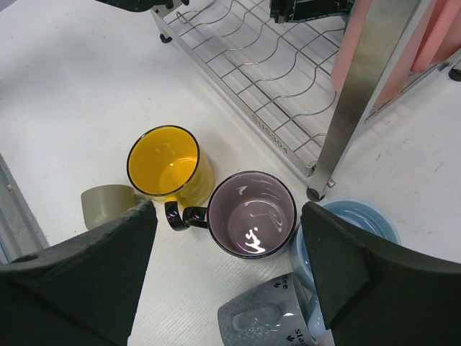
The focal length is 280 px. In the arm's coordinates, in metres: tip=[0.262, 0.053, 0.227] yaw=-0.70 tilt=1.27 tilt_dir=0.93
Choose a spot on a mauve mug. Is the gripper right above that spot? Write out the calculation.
Mauve mug: pixel (252, 217)
Where the gripper would land: (261, 252)
Error right in the picture ≈ -0.009 m
Error up in the picture ≈ 0.042 m
Picture right, in the arm's axes = (cos(yaw), sin(yaw)) = (cos(-0.70), sin(-0.70)) = (0.765, -0.644)
Picture up, in the arm's axes = (-sin(yaw), cos(yaw)) = (0.644, 0.765)
Move = error right × picture right + error up × picture up = -0.009 × (0.765, -0.644) + 0.042 × (0.644, 0.765) = (0.020, 0.038) m
New position = tip + move = (0.262, 0.053) + (0.020, 0.038) = (0.282, 0.091) m
Length of the move = √(0.020² + 0.038²) = 0.043 m
Lined up (within 0.02 m)? 0.043 ≥ 0.02, so no
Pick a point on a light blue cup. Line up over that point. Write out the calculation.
Light blue cup: pixel (360, 217)
Where the gripper would land: (261, 252)
Error right in the picture ≈ 0.102 m
Error up in the picture ≈ 0.023 m
Picture right, in the arm's axes = (cos(yaw), sin(yaw)) = (cos(-0.70), sin(-0.70)) = (0.765, -0.644)
Picture up, in the arm's axes = (-sin(yaw), cos(yaw)) = (0.644, 0.765)
Move = error right × picture right + error up × picture up = 0.102 × (0.765, -0.644) + 0.023 × (0.644, 0.765) = (0.093, -0.048) m
New position = tip + move = (0.262, 0.053) + (0.093, -0.048) = (0.355, 0.005) m
Length of the move = √(0.093² + (-0.048)²) = 0.105 m
Lined up before the move (within 0.02 m)? 0.105 ≥ 0.02, so no
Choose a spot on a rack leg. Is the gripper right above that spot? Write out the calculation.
Rack leg: pixel (356, 101)
Where the gripper would land: (261, 252)
Error right in the picture ≈ 0.077 m
Error up in the picture ≈ 0.066 m
Picture right, in the arm's axes = (cos(yaw), sin(yaw)) = (cos(-0.70), sin(-0.70)) = (0.765, -0.644)
Picture up, in the arm's axes = (-sin(yaw), cos(yaw)) = (0.644, 0.765)
Move = error right × picture right + error up × picture up = 0.077 × (0.765, -0.644) + 0.066 × (0.644, 0.765) = (0.101, 0.001) m
New position = tip + move = (0.262, 0.053) + (0.101, 0.001) = (0.363, 0.054) m
Length of the move = √(0.101² + 0.001²) = 0.101 m
Lined up (within 0.02 m)? 0.101 ≥ 0.02, so no
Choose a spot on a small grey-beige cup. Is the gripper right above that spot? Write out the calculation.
Small grey-beige cup: pixel (104, 205)
Where the gripper would land: (261, 252)
Error right in the picture ≈ -0.185 m
Error up in the picture ≈ 0.052 m
Picture right, in the arm's axes = (cos(yaw), sin(yaw)) = (cos(-0.70), sin(-0.70)) = (0.765, -0.644)
Picture up, in the arm's axes = (-sin(yaw), cos(yaw)) = (0.644, 0.765)
Move = error right × picture right + error up × picture up = -0.185 × (0.765, -0.644) + 0.052 × (0.644, 0.765) = (-0.108, 0.159) m
New position = tip + move = (0.262, 0.053) + (-0.108, 0.159) = (0.154, 0.212) m
Length of the move = √((-0.108)² + 0.159²) = 0.192 m
Lined up (within 0.02 m)? 0.192 ≥ 0.02, so no
